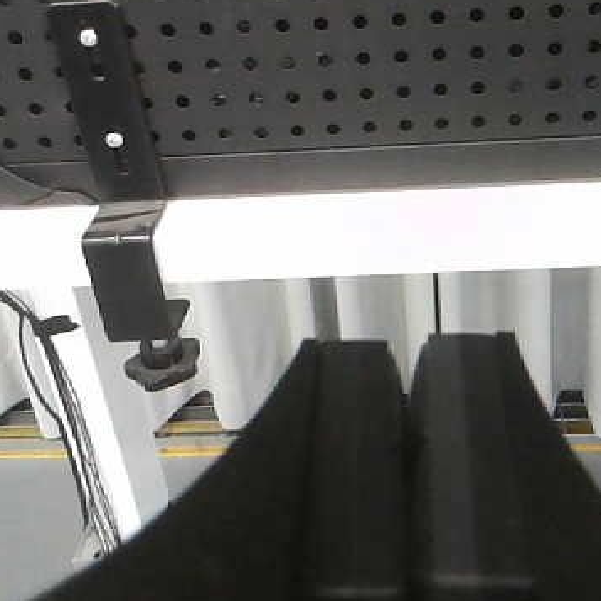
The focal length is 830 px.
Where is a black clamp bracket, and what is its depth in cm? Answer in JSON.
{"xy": [138, 312], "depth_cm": 37.4}
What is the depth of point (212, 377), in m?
1.356
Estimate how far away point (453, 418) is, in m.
0.092
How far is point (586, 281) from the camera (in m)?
1.243
